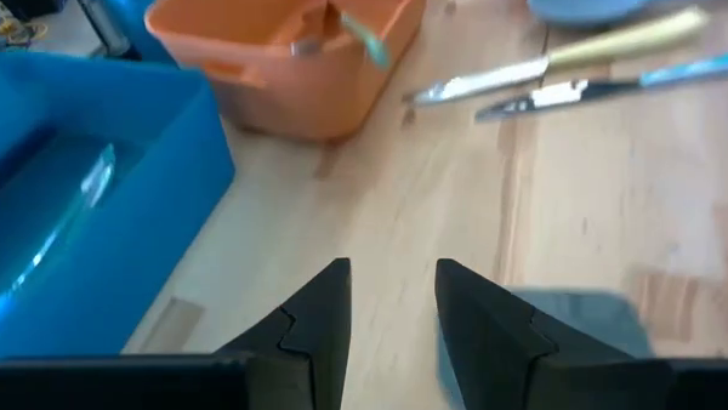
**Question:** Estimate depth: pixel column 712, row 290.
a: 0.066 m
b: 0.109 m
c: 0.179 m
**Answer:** c

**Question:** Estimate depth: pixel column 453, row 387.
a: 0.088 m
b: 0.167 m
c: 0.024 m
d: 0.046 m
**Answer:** b

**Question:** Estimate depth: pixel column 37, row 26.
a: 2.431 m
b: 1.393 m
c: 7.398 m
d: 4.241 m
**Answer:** a

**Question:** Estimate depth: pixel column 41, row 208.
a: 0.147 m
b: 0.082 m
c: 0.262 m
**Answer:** c

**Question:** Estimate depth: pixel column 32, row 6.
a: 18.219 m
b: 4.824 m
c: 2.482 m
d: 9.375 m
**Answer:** c

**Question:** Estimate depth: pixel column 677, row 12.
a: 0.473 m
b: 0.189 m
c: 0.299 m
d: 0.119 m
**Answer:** c

